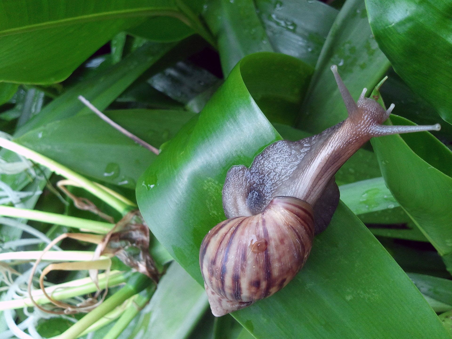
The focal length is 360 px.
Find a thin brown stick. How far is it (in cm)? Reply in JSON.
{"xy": [117, 126], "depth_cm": 18.4}
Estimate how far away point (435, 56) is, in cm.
12.8
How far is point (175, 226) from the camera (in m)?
0.141
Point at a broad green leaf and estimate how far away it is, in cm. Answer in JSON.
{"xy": [106, 142], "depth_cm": 17.9}
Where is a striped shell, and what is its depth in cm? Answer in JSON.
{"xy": [255, 253], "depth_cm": 12.1}
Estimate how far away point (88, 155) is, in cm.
17.7
